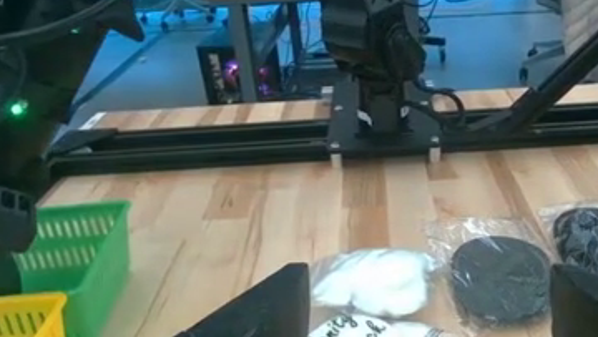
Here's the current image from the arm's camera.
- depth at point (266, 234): 490 millimeters
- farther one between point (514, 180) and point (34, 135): point (514, 180)
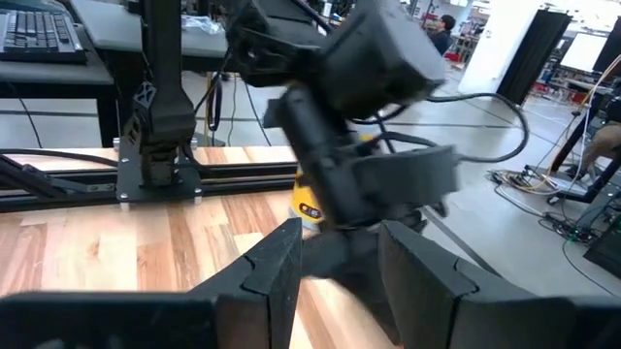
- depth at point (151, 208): 497 millimeters
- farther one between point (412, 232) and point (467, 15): point (467, 15)
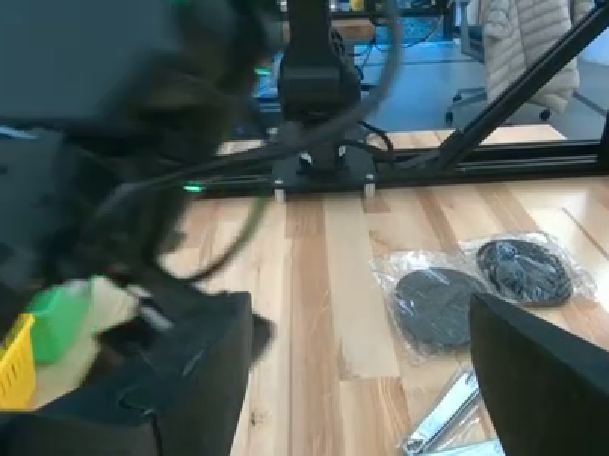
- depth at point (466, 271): 441 millimeters
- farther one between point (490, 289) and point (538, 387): point (490, 289)
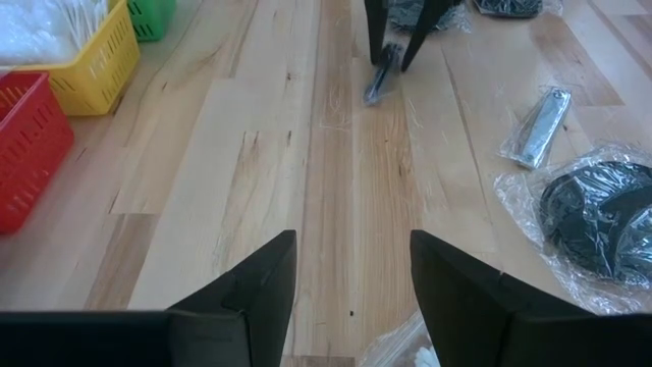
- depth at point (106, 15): 287 millimeters
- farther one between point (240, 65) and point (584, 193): point (240, 65)
